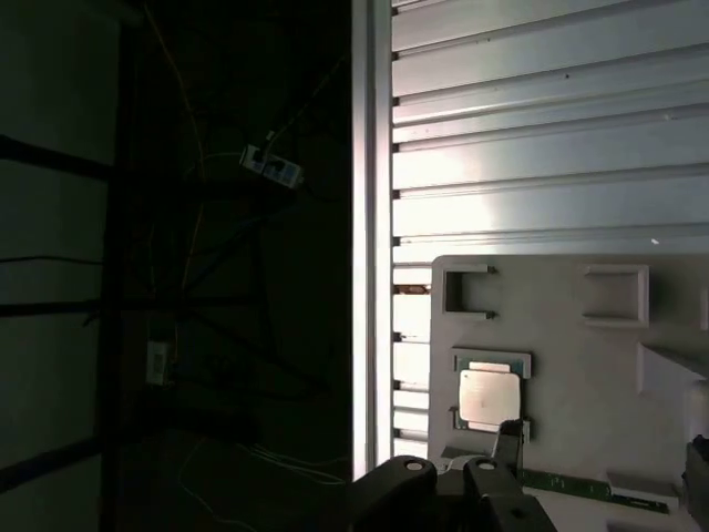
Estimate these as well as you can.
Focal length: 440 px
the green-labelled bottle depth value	not in frame
the surface at [680, 270] range from camera	264 mm
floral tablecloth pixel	not in this picture
cpu in view	yes
the surface at [572, 439] camera distance	290 mm
